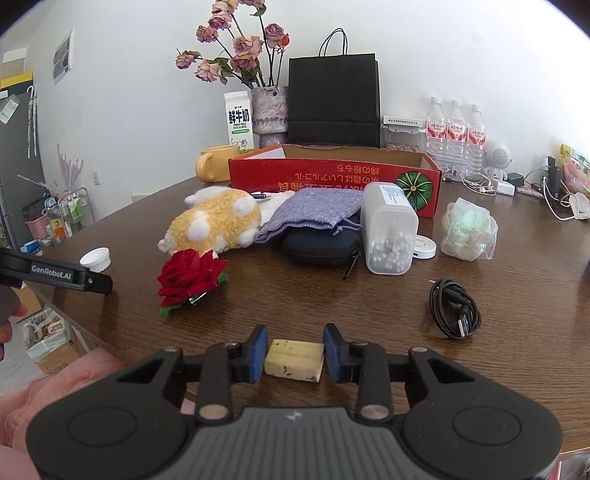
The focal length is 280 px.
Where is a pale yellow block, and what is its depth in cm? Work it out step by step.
Location: (290, 359)
Edges: (291, 379), (296, 340)
Size in the image = √((296 − 291)² + (379 − 340)²) = 39 px
True size ≈ 2.1 cm
Depth = focal length × true size ÷ size in the image = 280 × 2.1 ÷ 39 = 15.1 cm
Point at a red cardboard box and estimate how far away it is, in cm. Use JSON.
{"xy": [277, 167], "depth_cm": 39.2}
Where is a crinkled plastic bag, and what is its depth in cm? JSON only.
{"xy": [470, 227], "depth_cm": 22.5}
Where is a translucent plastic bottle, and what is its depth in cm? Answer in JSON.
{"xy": [435, 117], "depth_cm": 61.2}
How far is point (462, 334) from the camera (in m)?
0.150
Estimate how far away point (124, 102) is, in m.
0.984
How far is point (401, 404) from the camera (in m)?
0.124
